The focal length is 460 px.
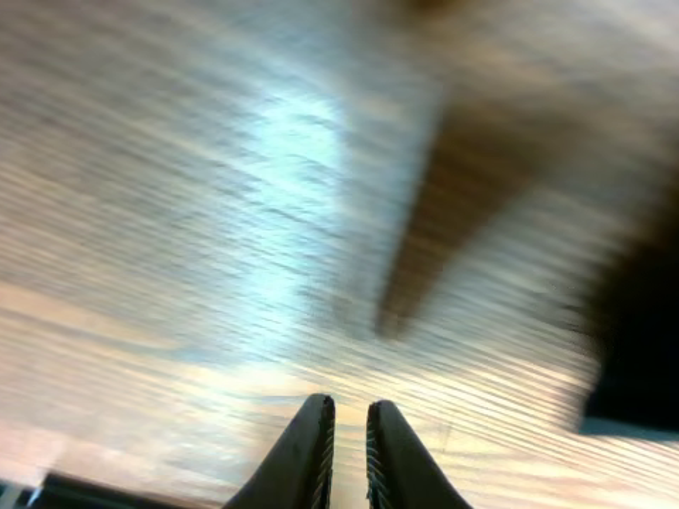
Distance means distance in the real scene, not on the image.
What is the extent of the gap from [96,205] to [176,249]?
0.02 m

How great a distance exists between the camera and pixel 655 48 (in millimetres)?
49

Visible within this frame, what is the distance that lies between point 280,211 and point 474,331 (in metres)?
0.05

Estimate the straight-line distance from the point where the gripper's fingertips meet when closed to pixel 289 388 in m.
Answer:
0.03

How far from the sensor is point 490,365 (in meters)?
0.10

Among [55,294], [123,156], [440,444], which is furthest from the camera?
[440,444]

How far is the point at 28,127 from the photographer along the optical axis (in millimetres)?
73

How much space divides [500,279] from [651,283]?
0.079 ft

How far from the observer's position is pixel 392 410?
83 millimetres

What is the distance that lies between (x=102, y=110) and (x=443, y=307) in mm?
66

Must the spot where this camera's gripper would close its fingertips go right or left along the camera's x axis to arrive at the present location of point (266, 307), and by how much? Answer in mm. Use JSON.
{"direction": "left", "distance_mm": 17}

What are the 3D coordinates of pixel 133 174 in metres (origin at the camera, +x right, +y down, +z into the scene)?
(-0.034, -0.013, 0.077)

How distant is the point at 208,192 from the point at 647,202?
66 mm

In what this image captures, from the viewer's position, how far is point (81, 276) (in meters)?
0.10

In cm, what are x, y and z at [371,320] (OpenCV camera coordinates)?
(0.7, 1.4, 9.5)

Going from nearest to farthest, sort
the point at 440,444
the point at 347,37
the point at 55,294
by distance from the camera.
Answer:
the point at 347,37 → the point at 55,294 → the point at 440,444

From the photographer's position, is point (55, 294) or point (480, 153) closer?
point (480, 153)

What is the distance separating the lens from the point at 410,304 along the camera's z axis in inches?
3.50

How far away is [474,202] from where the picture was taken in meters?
0.07

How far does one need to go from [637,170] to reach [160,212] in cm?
7.5

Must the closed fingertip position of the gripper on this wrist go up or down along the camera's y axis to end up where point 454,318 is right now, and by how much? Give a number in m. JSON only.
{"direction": "up", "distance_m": 0.021}

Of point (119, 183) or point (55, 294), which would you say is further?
point (55, 294)

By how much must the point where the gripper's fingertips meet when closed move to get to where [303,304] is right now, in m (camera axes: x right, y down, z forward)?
(-0.009, -0.024, 0.000)

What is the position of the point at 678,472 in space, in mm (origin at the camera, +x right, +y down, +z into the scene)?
(95, 61, 124)

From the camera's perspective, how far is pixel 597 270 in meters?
0.07

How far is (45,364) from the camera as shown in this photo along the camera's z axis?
143 millimetres

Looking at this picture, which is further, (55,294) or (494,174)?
(55,294)
